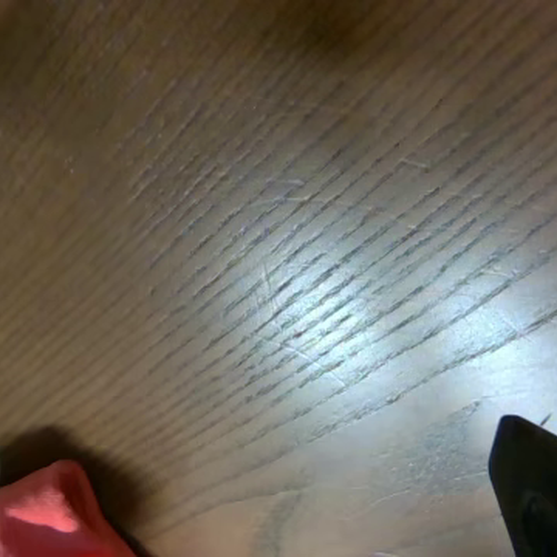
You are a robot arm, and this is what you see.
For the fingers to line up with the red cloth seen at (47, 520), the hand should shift 7.7 centimetres to the left.
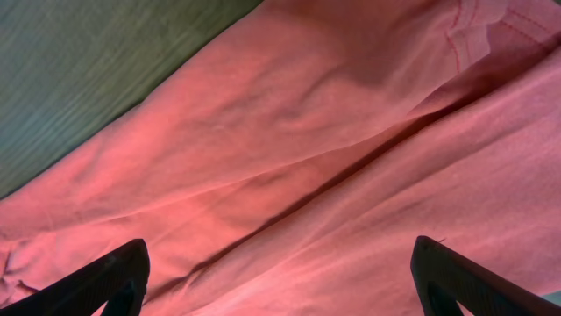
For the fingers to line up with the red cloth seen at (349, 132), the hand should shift 4.3 centimetres to the right.
